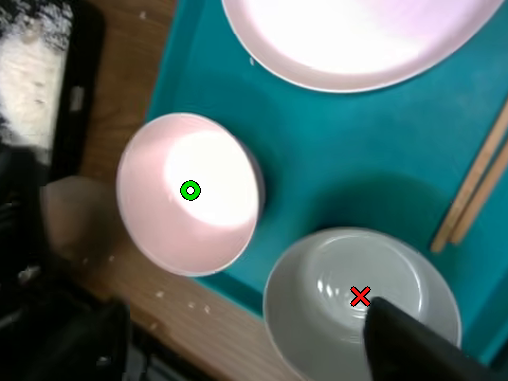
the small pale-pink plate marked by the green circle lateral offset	left by 2.0 inches
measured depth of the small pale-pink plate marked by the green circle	11.8 inches
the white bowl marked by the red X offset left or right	right by 3.3 inches
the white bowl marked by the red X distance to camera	10.1 inches
